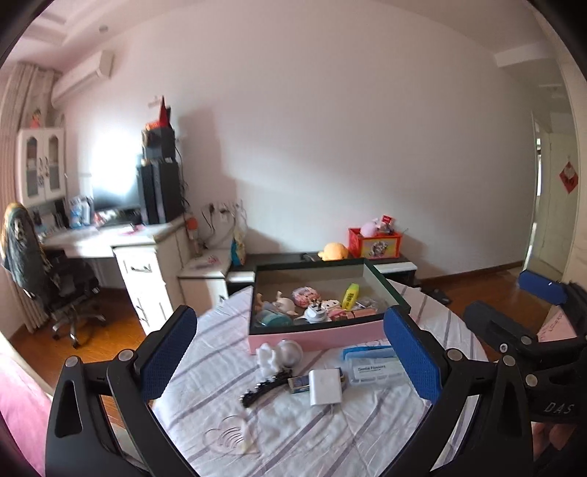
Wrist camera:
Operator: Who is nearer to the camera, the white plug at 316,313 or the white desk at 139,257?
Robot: white plug
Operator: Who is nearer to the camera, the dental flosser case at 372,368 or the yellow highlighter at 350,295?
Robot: dental flosser case
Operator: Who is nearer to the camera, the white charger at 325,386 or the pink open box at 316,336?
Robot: white charger
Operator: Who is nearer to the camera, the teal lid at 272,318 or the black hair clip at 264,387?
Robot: black hair clip
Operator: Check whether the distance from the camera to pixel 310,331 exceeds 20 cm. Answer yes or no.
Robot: Yes
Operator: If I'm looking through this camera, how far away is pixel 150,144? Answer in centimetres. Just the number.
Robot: 105.1
